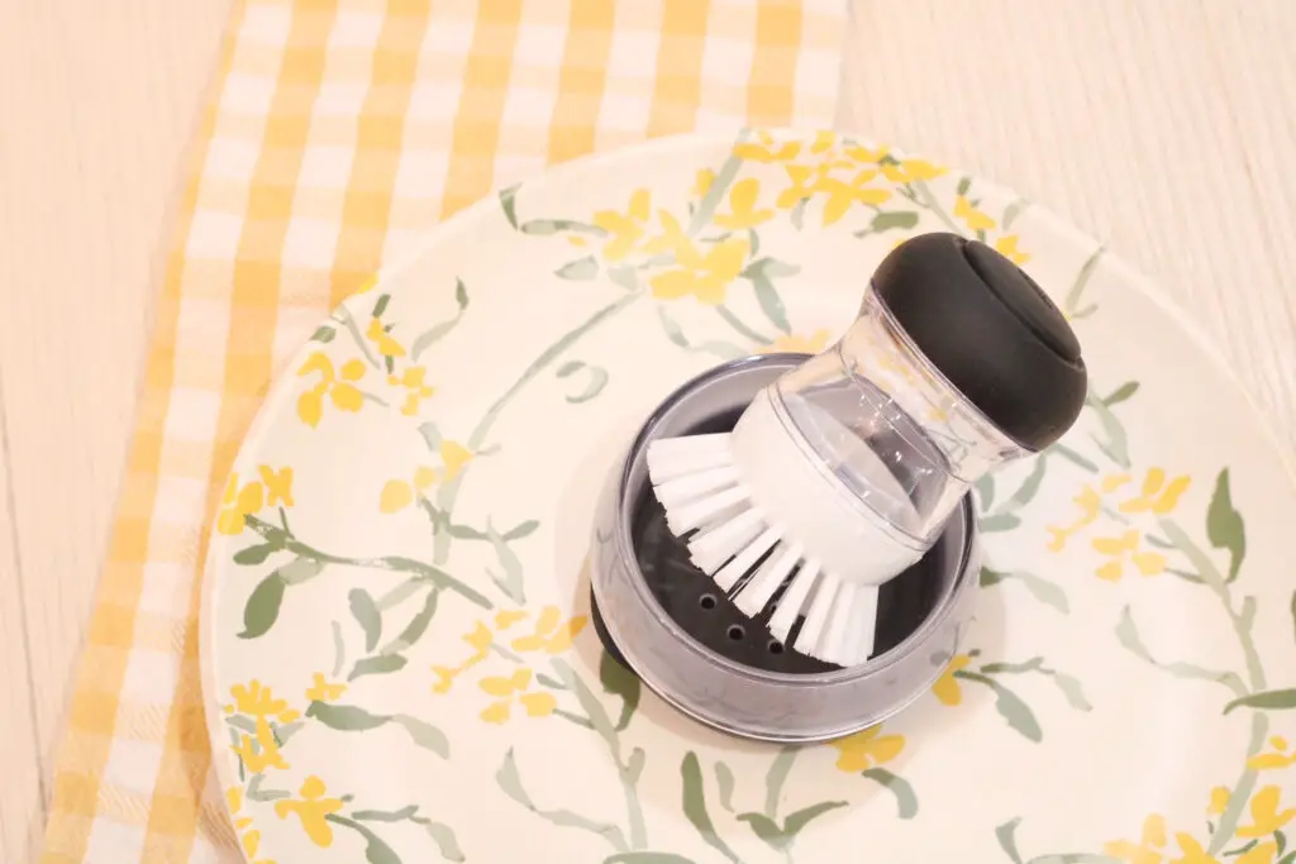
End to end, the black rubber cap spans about 0.05 metres.
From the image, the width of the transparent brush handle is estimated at 0.04 metres.
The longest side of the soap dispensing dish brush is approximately 0.09 metres.
